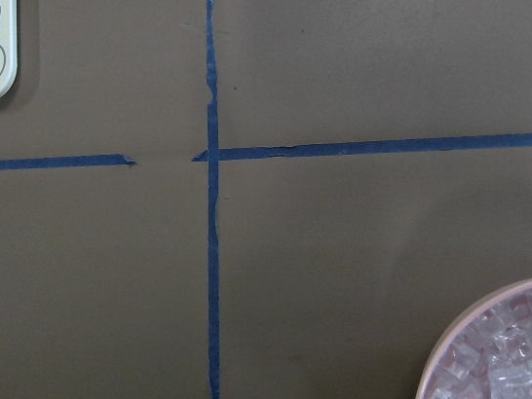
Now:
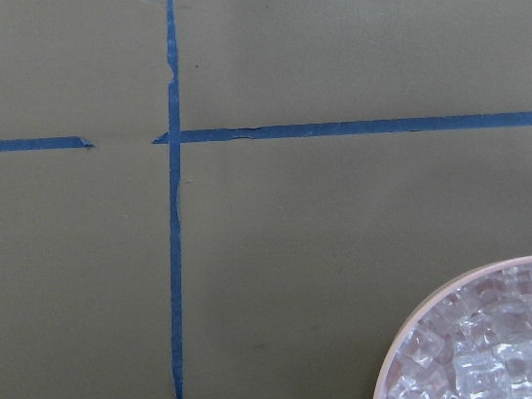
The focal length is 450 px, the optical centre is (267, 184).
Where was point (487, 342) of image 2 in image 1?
[522, 355]
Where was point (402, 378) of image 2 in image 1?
[438, 390]
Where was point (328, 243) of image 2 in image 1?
[362, 258]
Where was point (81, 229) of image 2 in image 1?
[122, 242]
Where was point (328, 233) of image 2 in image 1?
[362, 248]
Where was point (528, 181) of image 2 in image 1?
out of view
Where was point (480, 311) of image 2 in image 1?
[515, 326]
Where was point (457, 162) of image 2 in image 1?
[488, 180]
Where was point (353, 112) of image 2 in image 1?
[386, 131]
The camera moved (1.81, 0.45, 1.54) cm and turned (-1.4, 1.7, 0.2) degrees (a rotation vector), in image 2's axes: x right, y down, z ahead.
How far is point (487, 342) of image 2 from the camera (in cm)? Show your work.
Same point in image 1: (522, 355)
Lens distortion: small
Corrected for the turn = (522, 355) rotated by (1.4, -1.7, -0.2) degrees = (503, 339)
Shift in x = 503 − 487 = 16 px
Pixels from centre = 503 − 267 = 236 px
Depth = (focal length × move right − pixels from centre × move ahead) / shift = (450 × 1.81 − 236 × 1.54) / 16 = (814.5 − 363.44) / 16 = 451.06 / 16 = 28.2 cm
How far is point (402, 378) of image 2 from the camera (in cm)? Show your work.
Same point in image 1: (438, 390)
Lens distortion: small
Corrected for the turn = (438, 390) rotated by (1.4, -1.7, -0.2) degrees = (422, 374)
Shift in x = 422 − 402 = 20 px
Pixels from centre = 422 − 267 = 155 px
Depth = (focal length × move right − pixels from centre × move ahead) / shift = (450 × 1.81 − 155 × 1.54) / 20 = (814.5 − 238.7) / 20 = 575.8 / 20 = 28.8 cm
